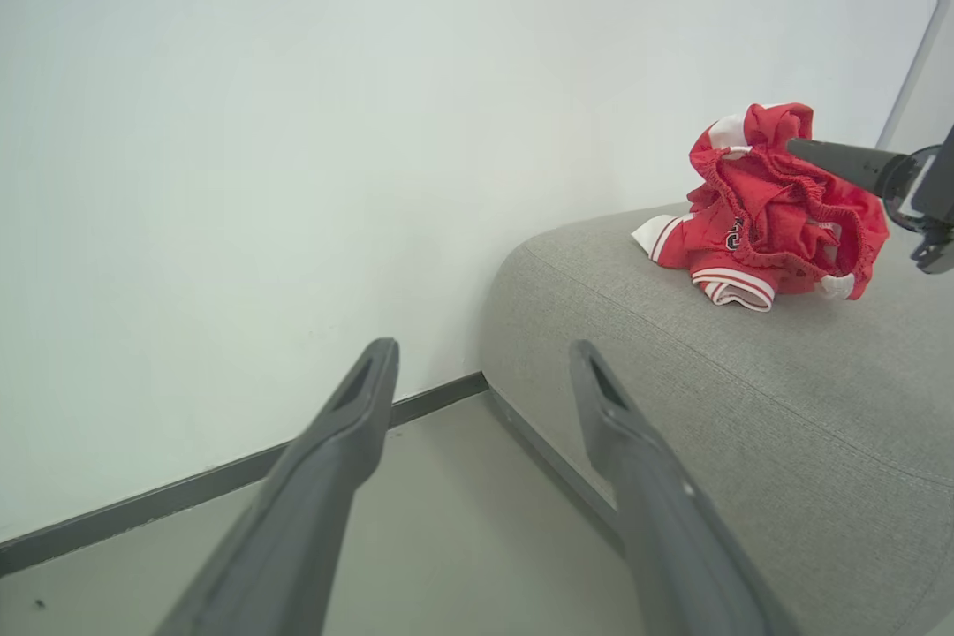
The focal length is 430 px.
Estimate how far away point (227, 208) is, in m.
0.441
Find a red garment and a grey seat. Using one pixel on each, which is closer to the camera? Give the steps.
Red garment: pixel (782, 228), depth: about 40.4 cm
Grey seat: pixel (829, 405), depth: about 34.3 cm
Compare the depths: 34.3 < 40.4
Answer: grey seat
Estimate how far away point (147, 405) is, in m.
0.491
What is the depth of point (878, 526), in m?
0.306
